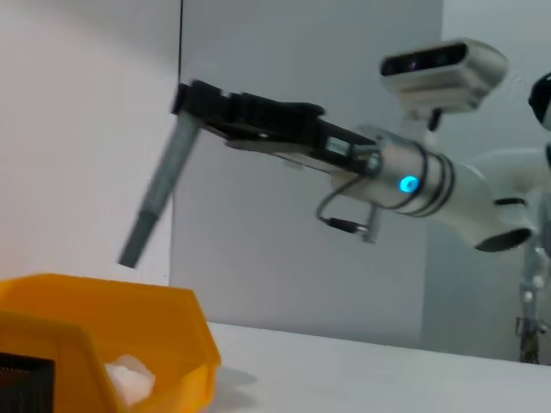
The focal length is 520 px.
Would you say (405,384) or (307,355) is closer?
(405,384)

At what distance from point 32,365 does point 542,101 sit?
195.9cm

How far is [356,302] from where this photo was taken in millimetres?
787

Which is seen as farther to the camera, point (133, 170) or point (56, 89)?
point (133, 170)

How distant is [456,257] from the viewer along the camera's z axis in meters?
2.582

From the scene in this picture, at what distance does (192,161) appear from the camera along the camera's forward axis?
84.6cm

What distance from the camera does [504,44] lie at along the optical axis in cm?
243.1

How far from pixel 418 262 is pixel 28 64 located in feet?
1.851

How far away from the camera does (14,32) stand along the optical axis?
0.535 meters

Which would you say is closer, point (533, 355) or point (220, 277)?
point (220, 277)

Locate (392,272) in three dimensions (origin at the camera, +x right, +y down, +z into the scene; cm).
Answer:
(17.2, 9.7, 77.8)

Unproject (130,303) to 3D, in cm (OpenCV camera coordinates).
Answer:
(-13.6, 9.2, 49.6)

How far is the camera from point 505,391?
58.9cm

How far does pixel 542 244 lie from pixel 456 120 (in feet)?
2.587

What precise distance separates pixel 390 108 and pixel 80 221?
0.456 meters

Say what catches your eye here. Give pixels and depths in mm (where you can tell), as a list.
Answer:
- grey art knife (159, 193)
- trash can (185, 346): 476 mm

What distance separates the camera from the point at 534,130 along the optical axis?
2476 mm

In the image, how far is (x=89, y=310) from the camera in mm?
510
